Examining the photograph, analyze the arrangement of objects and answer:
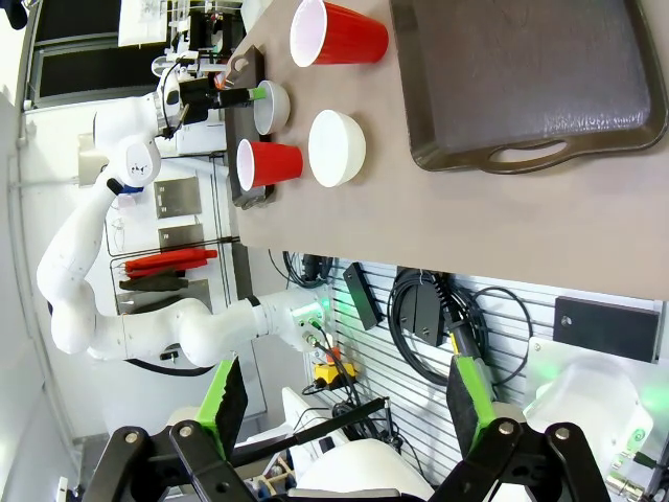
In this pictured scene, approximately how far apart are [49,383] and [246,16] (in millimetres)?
4351

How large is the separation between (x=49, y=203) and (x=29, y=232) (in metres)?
0.42

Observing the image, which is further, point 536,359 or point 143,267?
point 143,267

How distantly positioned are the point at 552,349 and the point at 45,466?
173.17 inches

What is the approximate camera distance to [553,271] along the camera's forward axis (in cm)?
31.9

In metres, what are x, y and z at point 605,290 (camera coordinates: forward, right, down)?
(0.274, 0.232, 0.027)

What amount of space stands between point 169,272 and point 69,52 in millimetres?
3158

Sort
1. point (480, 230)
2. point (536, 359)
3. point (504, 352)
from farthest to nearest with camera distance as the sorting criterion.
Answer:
point (504, 352) > point (536, 359) > point (480, 230)

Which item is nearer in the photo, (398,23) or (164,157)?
(398,23)

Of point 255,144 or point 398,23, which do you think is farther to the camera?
point 255,144

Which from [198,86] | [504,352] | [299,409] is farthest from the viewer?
[299,409]

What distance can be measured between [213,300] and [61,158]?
253.9 cm

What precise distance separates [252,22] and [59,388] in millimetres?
4488

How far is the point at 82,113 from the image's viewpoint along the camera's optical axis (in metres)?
3.49

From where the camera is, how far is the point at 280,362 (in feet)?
13.06

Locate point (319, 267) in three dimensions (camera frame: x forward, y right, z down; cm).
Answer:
(98.9, -5.4, 2.1)

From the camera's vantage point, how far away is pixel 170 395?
13.948ft

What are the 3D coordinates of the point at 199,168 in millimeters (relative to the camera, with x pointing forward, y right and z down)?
(4065, -1612, -1034)

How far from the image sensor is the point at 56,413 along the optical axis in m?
3.28

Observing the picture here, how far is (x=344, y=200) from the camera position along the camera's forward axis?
2.000 feet

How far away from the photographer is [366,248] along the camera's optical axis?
579 mm

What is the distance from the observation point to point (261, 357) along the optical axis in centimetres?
450.1

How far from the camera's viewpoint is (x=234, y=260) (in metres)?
4.37
